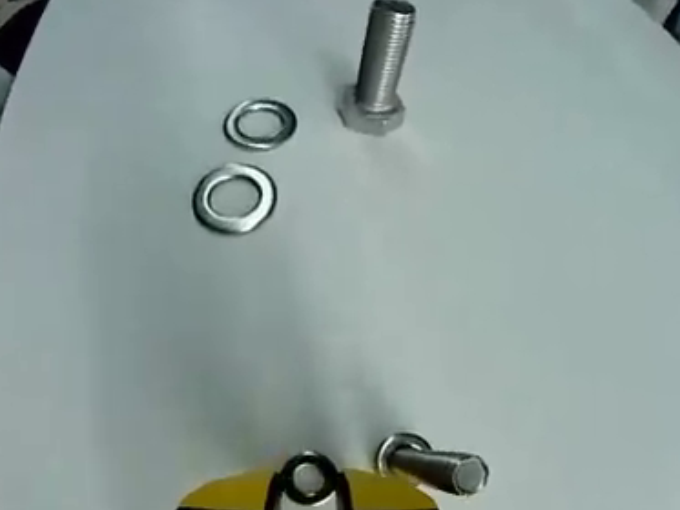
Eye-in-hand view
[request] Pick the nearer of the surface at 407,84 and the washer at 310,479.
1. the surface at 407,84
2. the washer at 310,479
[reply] 2
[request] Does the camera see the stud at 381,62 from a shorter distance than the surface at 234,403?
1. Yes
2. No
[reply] 2
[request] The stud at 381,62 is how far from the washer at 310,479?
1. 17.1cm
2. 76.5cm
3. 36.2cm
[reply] 1
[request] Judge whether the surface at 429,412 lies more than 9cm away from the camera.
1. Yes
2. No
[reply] 1
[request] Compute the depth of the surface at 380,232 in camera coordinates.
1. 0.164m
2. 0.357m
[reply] 1
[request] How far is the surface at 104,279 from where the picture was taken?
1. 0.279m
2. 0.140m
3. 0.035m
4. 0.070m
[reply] 2
